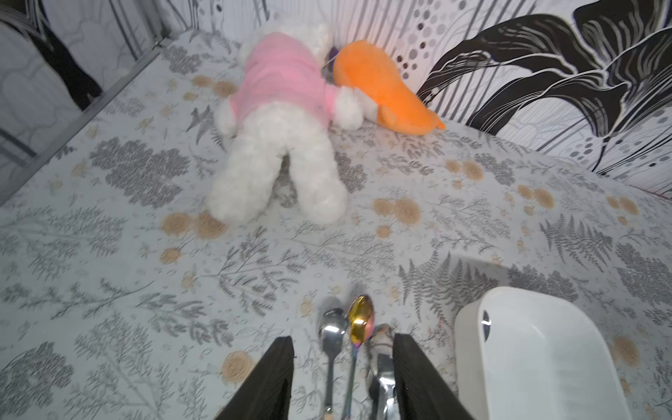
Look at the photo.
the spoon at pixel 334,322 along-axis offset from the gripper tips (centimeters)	12.6
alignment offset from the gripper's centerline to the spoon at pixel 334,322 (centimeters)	left by 0.6, then down by 14.1
